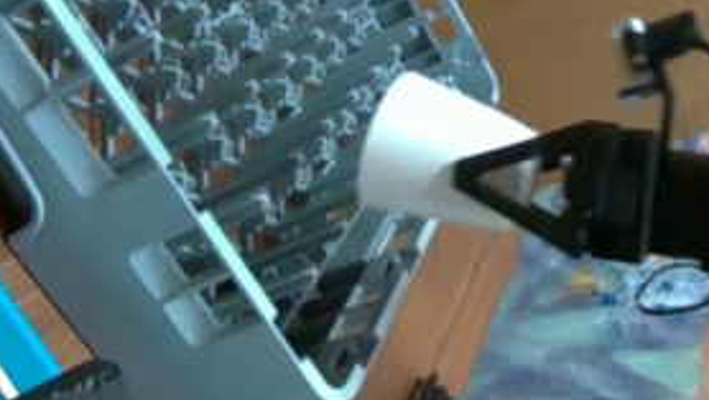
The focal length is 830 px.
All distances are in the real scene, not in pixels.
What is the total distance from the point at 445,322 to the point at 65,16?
1.684ft

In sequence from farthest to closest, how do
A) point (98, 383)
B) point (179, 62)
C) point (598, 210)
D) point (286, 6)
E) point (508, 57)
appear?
point (508, 57) > point (286, 6) > point (179, 62) > point (598, 210) > point (98, 383)

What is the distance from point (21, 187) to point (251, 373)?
149 mm

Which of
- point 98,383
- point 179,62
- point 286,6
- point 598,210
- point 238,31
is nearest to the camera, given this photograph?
point 98,383

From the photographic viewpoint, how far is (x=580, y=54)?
955 mm

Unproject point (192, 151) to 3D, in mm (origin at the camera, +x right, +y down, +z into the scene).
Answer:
(-105, -34, 589)

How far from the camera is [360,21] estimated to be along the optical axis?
0.825 metres

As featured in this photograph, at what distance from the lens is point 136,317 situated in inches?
18.76

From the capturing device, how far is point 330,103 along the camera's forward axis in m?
0.719

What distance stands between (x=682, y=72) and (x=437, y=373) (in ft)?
1.490

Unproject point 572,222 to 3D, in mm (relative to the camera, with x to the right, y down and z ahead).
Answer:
(103, 11, 386)

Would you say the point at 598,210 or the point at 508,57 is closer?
the point at 598,210

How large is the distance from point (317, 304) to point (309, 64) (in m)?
0.216

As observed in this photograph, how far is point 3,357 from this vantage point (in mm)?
446

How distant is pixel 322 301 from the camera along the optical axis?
1.983ft

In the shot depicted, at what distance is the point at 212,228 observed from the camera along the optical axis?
44.4 centimetres

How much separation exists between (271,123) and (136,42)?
0.149 meters

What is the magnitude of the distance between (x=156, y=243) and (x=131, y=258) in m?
0.018

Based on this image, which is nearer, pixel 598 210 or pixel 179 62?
pixel 598 210

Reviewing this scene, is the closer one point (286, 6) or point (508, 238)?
point (286, 6)

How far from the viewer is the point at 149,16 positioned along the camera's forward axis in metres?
0.590

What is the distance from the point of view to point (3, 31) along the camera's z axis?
419 mm

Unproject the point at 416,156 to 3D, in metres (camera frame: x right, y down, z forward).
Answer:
(0.033, -0.023, 0.431)
